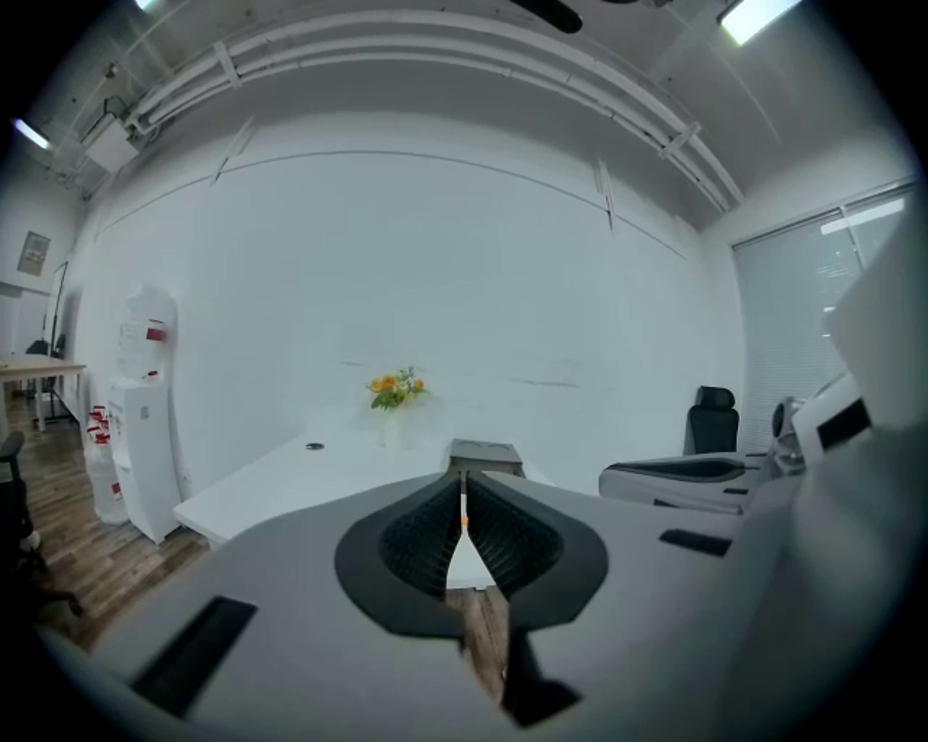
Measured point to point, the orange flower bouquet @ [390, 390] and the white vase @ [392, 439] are 20.5 centimetres apart.
